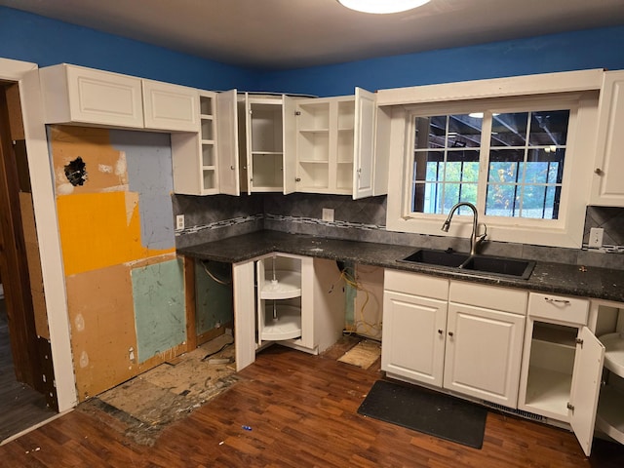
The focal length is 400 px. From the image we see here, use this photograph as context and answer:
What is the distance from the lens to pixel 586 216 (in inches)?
99.4

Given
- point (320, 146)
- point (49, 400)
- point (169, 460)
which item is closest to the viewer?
point (169, 460)

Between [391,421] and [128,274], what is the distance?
194 cm

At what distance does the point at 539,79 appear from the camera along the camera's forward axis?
2.37 metres

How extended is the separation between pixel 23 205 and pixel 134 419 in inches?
55.0

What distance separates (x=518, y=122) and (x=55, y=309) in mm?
3170

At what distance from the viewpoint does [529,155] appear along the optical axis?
272 cm

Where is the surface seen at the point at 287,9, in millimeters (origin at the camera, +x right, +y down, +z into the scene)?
(-134, -1211, 2150)

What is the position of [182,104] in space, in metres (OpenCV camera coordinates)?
(-0.87, -0.87, 2.69)

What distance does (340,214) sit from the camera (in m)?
3.43

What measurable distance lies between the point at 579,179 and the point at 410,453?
194cm

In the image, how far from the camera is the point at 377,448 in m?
2.14

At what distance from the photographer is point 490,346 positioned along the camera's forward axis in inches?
92.7

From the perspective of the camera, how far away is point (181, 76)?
3027mm

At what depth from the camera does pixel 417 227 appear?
10.1ft

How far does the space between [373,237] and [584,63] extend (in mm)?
1780

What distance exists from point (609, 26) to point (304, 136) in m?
2.08

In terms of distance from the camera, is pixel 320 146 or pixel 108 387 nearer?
pixel 108 387

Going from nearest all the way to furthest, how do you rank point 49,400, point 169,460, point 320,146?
point 169,460, point 49,400, point 320,146

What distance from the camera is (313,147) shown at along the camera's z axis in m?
3.38

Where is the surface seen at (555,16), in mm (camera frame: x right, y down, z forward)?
(1338, -1198, 2195)

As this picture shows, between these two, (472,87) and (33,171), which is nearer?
(33,171)

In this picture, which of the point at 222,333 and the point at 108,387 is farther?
the point at 222,333
